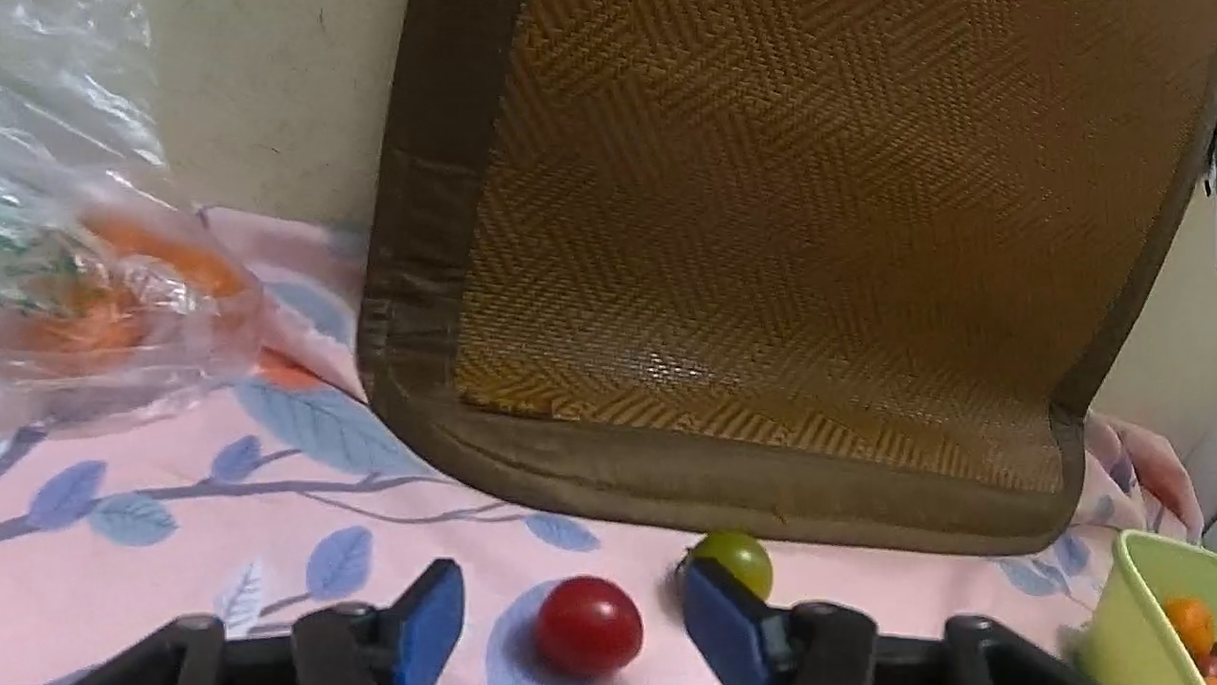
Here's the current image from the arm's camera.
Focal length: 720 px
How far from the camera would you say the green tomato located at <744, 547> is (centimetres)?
19.7 centimetres
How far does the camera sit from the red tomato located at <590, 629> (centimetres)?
16.2 centimetres
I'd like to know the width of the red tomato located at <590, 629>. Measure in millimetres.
26 millimetres
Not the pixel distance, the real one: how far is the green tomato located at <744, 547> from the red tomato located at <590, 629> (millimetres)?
58 millimetres
